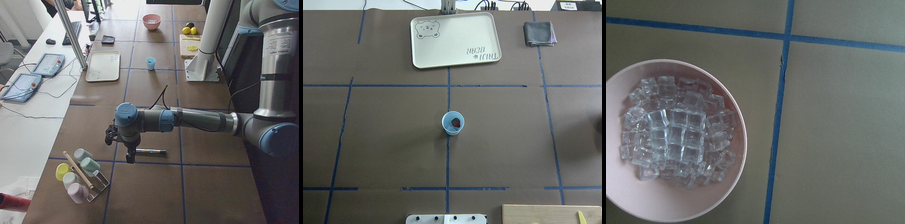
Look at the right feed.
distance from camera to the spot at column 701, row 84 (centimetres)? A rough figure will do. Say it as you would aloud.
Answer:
Thirty centimetres.
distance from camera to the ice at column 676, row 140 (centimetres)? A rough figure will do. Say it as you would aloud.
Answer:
Thirty-one centimetres.
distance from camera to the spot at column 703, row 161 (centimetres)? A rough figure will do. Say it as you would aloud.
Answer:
Thirty-one centimetres.
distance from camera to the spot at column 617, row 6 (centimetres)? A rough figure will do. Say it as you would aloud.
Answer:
Thirty-five centimetres.
